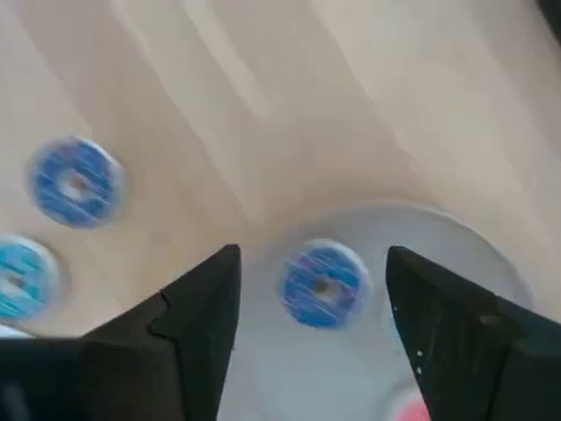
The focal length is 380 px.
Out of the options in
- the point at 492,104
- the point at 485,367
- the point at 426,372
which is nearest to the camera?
the point at 485,367

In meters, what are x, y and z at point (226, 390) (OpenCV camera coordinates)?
(-0.032, 0.107, 0.223)

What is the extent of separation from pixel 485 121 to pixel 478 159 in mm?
21

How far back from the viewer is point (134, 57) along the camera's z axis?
8.26 inches

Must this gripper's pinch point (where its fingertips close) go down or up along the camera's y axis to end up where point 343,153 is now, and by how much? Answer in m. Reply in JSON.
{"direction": "up", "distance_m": 0.050}

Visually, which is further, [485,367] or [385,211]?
[385,211]

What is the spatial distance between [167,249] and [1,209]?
10.2 centimetres

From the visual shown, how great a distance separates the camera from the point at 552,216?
0.213 meters

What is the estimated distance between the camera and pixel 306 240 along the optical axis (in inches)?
8.36

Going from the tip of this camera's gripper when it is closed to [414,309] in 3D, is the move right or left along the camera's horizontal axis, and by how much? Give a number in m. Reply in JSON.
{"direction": "right", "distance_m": 0.022}

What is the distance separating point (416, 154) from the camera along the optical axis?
212mm

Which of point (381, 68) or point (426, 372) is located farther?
point (381, 68)

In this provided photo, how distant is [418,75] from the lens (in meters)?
0.207

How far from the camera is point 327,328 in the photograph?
0.205m

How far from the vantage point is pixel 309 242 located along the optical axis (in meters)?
0.213

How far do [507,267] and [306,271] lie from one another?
111 millimetres

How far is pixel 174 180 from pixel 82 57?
0.281 ft

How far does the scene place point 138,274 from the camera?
225 mm

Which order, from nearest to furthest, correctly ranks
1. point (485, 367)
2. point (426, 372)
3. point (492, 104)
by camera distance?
point (485, 367)
point (426, 372)
point (492, 104)

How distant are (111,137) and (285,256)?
12.1 centimetres

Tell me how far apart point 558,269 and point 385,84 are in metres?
0.145

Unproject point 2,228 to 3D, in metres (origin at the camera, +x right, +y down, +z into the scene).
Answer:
(-0.166, 0.011, 0.222)

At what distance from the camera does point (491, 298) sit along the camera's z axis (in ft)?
0.244

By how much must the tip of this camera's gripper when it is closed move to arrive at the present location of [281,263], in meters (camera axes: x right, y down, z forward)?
(-0.009, 0.012, 0.106)

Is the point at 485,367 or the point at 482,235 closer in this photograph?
the point at 485,367

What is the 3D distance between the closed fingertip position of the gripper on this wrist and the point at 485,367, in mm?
52

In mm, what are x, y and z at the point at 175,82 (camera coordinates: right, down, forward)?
(-59, -72, 211)
